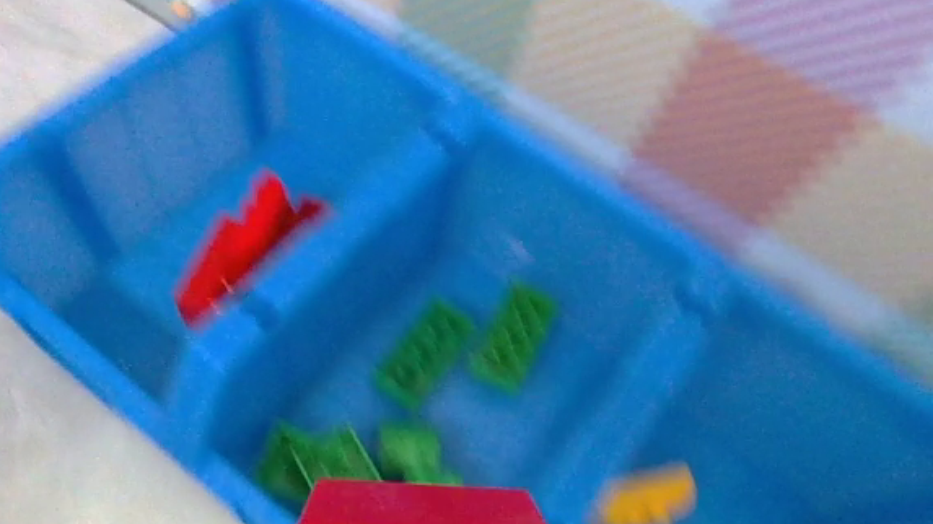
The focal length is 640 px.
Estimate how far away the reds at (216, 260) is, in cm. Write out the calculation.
Real size ≈ 8.7 cm
Edge pixels: (176, 297), (289, 196)
Size in pixels = √((289 − 176)² + (297 − 196)²) = 152 px
Distance from the camera = focal length × real size ÷ size in pixels = 640 × 8.7 ÷ 152 = 36.6 cm
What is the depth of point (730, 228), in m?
0.39
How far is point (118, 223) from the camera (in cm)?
38.2
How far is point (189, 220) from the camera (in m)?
0.42
